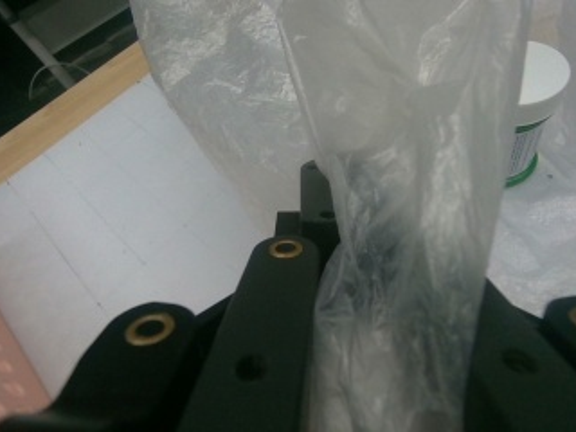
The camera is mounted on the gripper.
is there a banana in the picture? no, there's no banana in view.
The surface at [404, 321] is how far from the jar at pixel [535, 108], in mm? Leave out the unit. 121
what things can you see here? clear plastic bag, white-lidded container, black gripper, white surface with wooden edge
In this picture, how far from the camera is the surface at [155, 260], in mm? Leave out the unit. 217
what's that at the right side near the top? a tub with a white lid
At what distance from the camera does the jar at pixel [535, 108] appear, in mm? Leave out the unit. 143
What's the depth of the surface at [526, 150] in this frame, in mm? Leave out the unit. 164
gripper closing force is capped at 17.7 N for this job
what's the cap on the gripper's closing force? the closing force is capped at 17.7 N.
